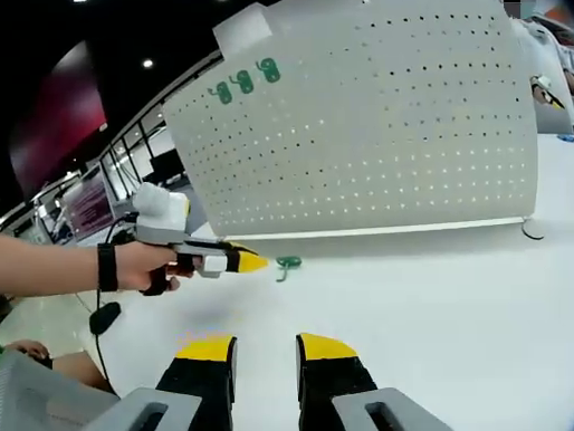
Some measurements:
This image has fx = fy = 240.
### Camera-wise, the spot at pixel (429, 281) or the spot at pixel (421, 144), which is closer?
The spot at pixel (429, 281) sits closer.

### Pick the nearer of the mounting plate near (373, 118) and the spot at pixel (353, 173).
It's the mounting plate near (373, 118).

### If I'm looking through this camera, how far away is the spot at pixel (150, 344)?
0.290 meters from the camera.

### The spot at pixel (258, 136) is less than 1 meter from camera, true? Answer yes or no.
Yes

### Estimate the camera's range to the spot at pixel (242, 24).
Roughly 2.093 meters from the viewpoint.

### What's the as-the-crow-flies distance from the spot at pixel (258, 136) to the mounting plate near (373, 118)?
They're about 0.202 meters apart.

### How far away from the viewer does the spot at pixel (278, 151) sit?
Approximately 0.406 meters.

